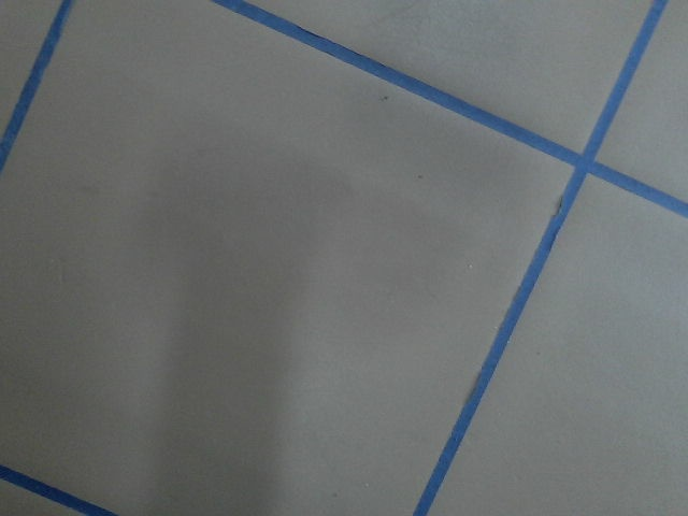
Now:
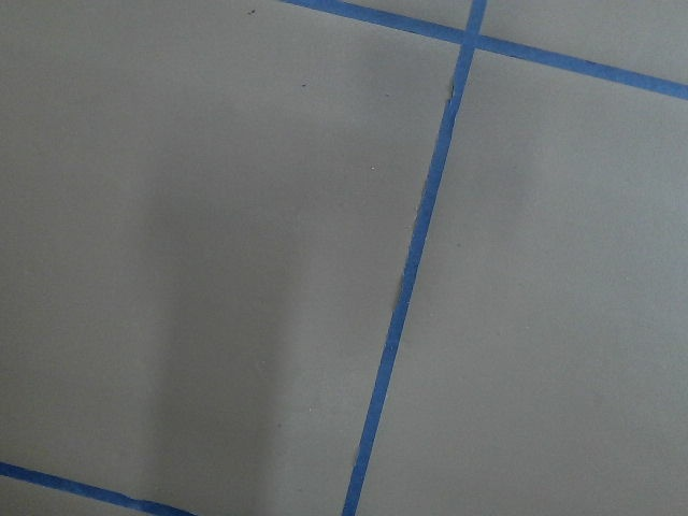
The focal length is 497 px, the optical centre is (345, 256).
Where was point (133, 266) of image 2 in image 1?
[223, 316]
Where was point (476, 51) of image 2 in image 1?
[588, 175]
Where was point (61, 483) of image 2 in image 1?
out of view
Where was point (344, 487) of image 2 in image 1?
out of view
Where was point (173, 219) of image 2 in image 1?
[271, 279]
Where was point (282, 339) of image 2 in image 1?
[353, 412]
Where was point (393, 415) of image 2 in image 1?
[445, 502]
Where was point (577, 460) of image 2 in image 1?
out of view
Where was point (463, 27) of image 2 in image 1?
[581, 151]
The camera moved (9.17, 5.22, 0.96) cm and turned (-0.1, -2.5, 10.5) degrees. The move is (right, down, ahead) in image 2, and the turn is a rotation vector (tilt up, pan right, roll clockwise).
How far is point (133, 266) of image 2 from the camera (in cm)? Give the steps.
Same point in image 1: (223, 316)
Lens distortion: small
With the camera's turn undone = (223, 316) rotated by (0.1, 2.5, -10.5) degrees = (258, 334)
Parallax in x = 258 - 133 = 125 px
Pixels from centre = 258 - 345 = -87 px
Depth = (focal length * move right - pixels from centre * move ahead) / parallax = (497 * 9.17 - (-87) * 0.96) / 125 = (4557.49 - (-83.52)) / 125 = 4641.01 / 125 = 37.1 cm
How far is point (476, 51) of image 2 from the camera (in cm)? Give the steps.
Same point in image 1: (588, 175)
Lens distortion: small
With the camera's turn undone = (588, 175) rotated by (0.1, 2.5, -10.5) degrees = (596, 126)
Parallax in x = 596 - 476 = 120 px
Pixels from centre = 596 - 345 = 251 px
Depth = (focal length * move right - pixels from centre * move ahead) / parallax = (497 * 9.17 - 251 * 0.96) / 120 = (4557.49 - 240.96) / 120 = 4316.53 / 120 = 36.0 cm
